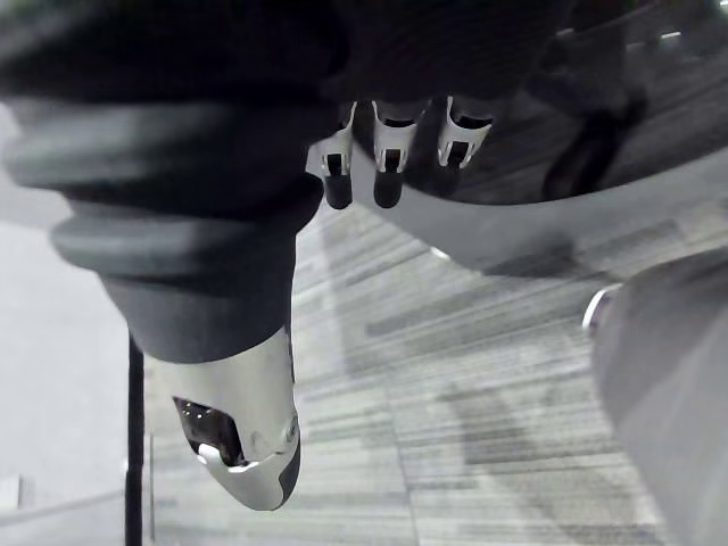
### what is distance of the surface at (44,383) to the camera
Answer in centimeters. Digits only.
101.5

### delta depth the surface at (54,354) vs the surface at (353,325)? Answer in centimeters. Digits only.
28.7

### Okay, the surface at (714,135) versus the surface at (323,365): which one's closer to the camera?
surface at (714,135)

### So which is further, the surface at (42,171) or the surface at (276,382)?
surface at (276,382)

